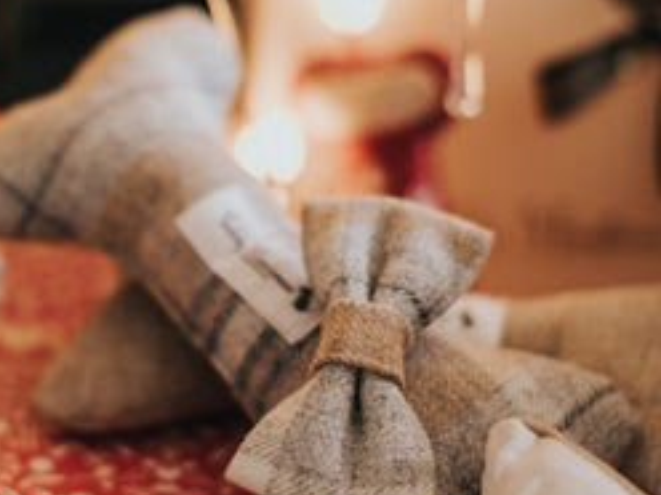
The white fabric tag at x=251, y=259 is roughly 2.9 centimetres across.
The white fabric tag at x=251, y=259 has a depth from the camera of 61.0 centimetres.
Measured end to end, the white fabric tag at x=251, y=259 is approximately 5.9 centimetres.
